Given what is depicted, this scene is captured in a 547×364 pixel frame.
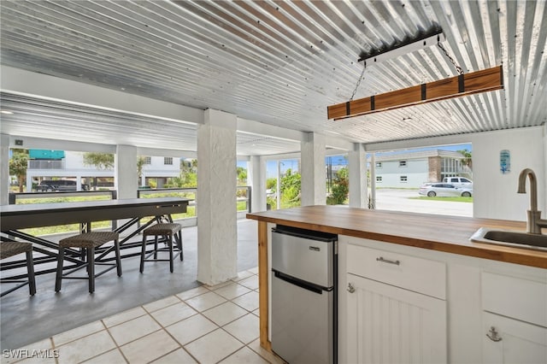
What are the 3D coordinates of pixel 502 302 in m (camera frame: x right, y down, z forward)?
(0.94, 0.49, 1.02)

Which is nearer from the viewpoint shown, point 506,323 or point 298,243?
point 506,323

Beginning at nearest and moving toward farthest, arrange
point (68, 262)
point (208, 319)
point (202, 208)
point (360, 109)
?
1. point (360, 109)
2. point (208, 319)
3. point (202, 208)
4. point (68, 262)

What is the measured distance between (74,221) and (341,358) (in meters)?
3.24

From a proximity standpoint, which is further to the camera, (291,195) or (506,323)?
(291,195)

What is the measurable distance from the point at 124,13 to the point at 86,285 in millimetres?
3254

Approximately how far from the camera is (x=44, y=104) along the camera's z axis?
3.03m

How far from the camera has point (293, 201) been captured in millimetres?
9203

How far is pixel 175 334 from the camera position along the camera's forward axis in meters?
2.17

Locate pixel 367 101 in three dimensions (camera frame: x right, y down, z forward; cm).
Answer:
(76, -65, 200)

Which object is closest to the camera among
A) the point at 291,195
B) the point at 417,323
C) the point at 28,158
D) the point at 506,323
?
the point at 506,323

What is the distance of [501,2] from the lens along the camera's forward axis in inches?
55.7

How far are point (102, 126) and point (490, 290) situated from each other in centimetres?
516

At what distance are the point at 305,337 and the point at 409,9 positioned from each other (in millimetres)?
2161

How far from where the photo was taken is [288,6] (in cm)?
146

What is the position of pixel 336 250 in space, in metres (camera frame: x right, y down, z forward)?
(0.40, 0.44, 1.57)

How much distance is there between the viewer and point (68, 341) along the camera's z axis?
81.9 inches

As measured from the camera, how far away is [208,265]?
325 centimetres

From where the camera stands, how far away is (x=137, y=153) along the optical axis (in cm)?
625

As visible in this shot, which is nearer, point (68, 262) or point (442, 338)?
point (442, 338)

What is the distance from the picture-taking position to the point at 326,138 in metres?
5.56

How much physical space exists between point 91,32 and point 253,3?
114cm

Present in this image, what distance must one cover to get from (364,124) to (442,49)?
105 inches
